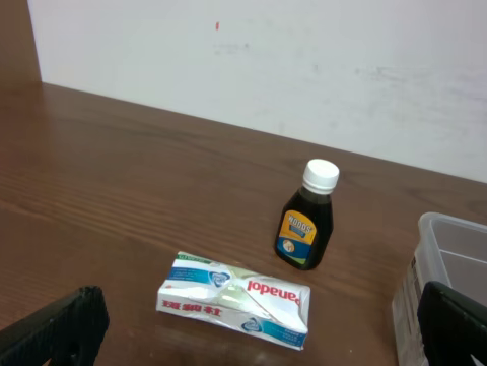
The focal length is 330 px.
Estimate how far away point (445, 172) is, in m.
0.594
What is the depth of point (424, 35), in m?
0.494
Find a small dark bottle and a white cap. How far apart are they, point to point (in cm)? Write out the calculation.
Small dark bottle: at (305, 228), depth ≈ 31.4 cm
White cap: at (319, 178), depth ≈ 29.0 cm
Difference in the image plane ≈ 4.8 cm
Depth difference = 31.4 - 29.0 = 2.4 cm
Straight-line distance = √(difference in the image plane² + depth difference²) = √(4.8² + 2.4²) = 5.4 cm
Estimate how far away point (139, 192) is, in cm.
41.1
